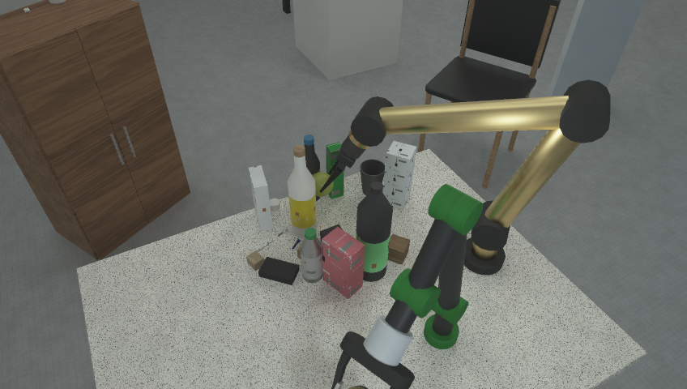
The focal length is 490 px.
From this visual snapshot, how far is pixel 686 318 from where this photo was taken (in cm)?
196.5

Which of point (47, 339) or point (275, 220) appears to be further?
point (47, 339)

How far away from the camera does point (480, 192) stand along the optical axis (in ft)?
8.213

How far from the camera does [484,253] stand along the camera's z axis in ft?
4.335

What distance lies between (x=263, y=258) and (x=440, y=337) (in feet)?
1.685

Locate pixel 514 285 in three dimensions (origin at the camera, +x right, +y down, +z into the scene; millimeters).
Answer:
(464, 247, 1321)

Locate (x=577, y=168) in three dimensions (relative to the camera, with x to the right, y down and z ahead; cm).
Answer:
(127.1, -14.3, 265.6)

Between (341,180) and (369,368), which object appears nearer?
(369,368)

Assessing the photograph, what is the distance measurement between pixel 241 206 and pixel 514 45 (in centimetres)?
156.6

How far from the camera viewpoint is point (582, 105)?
0.949 m

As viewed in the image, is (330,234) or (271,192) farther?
(271,192)

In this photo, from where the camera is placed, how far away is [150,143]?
2.129 metres

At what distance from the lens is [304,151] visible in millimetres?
1260

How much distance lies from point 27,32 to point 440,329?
1.632 meters

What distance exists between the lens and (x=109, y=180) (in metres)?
2.023

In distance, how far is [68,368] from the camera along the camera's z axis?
178.0 centimetres

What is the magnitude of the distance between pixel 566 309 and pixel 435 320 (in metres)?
0.379
